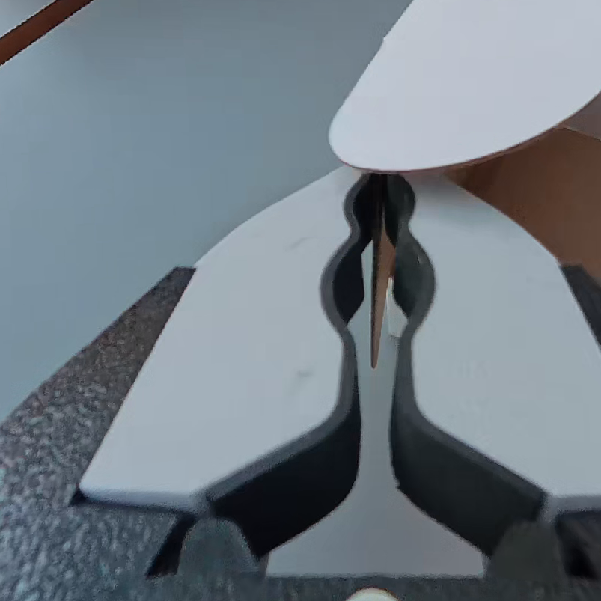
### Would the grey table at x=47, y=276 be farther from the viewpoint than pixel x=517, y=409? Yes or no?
yes

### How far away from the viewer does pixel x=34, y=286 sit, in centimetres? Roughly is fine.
~29 centimetres

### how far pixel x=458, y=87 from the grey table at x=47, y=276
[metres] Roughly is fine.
~0.23 metres

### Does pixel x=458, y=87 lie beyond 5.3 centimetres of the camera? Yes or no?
yes

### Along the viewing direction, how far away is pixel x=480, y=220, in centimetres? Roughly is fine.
~10 centimetres

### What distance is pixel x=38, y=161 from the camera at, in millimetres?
~323 millimetres

